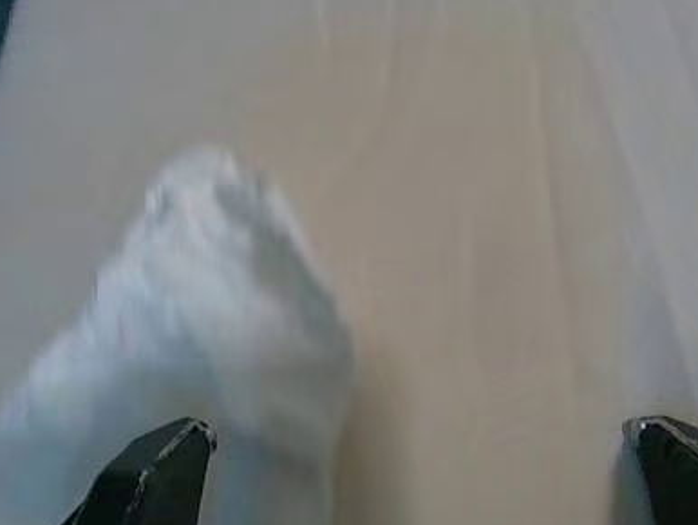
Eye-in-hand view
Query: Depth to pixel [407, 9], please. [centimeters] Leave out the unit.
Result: 16.7
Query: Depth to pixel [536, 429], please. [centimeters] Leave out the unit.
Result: 11.1
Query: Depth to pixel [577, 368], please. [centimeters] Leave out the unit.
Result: 11.5
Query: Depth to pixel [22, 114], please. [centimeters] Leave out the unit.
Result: 18.0
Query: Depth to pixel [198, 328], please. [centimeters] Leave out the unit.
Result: 11.7
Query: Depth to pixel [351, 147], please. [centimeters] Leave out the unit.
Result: 14.9
